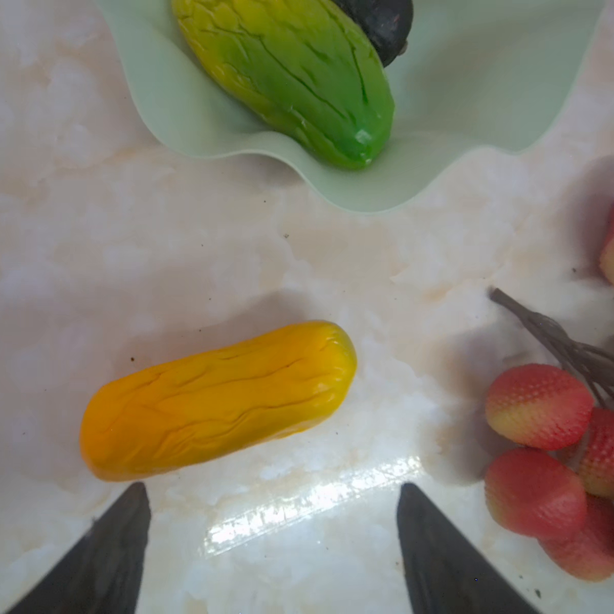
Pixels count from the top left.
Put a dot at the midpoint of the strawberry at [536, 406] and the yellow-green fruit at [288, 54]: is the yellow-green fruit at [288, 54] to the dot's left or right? left
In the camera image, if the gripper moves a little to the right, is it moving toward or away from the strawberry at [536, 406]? toward
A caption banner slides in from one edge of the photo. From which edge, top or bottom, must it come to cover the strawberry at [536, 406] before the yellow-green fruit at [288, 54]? bottom
